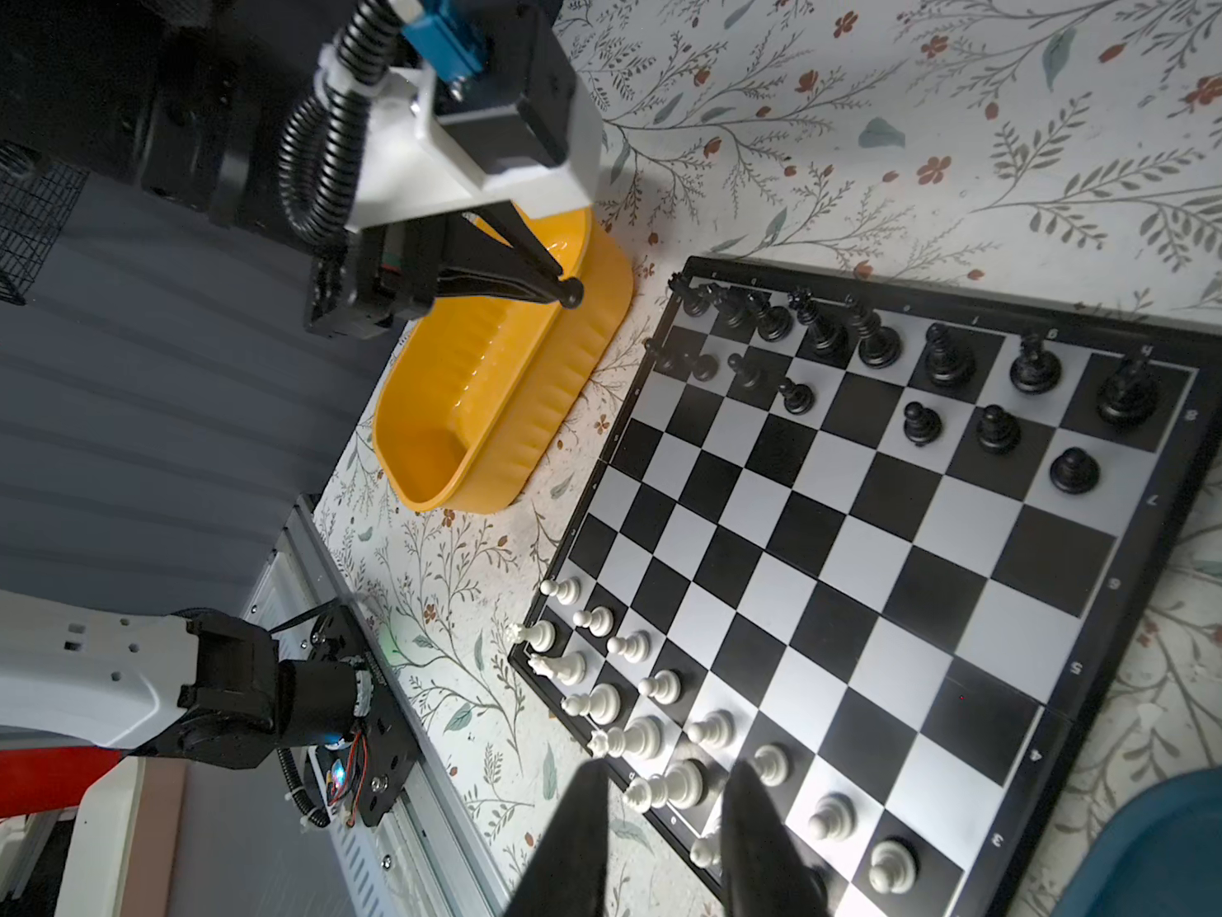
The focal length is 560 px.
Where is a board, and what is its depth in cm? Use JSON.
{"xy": [872, 593], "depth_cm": 24.8}
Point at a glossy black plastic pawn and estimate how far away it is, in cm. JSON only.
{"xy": [922, 424], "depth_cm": 24.1}
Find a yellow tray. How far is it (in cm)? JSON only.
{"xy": [493, 366], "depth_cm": 50.2}
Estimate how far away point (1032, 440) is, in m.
0.227
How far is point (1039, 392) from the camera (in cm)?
22.7
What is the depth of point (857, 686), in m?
0.242
